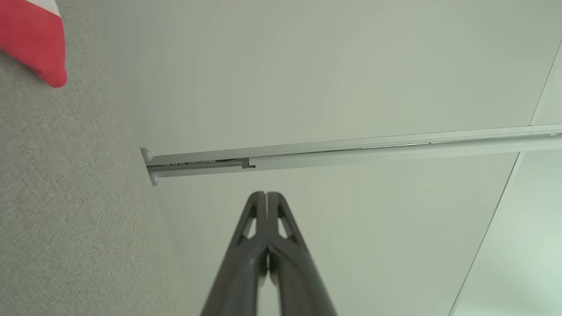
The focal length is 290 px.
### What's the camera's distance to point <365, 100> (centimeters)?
72.2 cm, roughly.

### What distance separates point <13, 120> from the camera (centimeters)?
17.3 cm.

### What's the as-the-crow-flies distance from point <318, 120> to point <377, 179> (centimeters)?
~25.5 cm

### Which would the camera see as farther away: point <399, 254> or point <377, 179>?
It's point <399, 254>.

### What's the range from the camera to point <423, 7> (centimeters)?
Maybe 63.9 cm.

